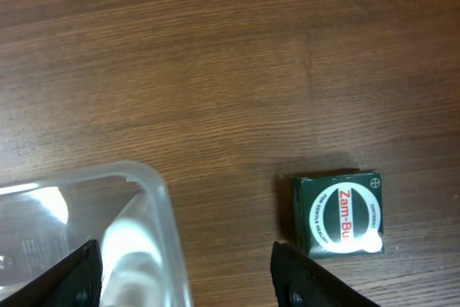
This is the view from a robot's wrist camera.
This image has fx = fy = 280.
**Question:** Exercise: find the lateral displacement from the fingertips to the container at x=2, y=231.
(1) left 163 millimeters (2) right 163 millimeters
**Answer:** (1)

**Question:** Distance the end effector must still advance to come level with the container at x=2, y=231?
(1) 110 millimeters (2) 28 millimeters (3) 56 millimeters (4) 218 millimeters
**Answer:** (1)

**Question:** whats the distance to the dark green Zam-Buk box at x=337, y=200 from the gripper fingers
(1) 305 millimeters (2) 82 millimeters (3) 158 millimeters
**Answer:** (3)

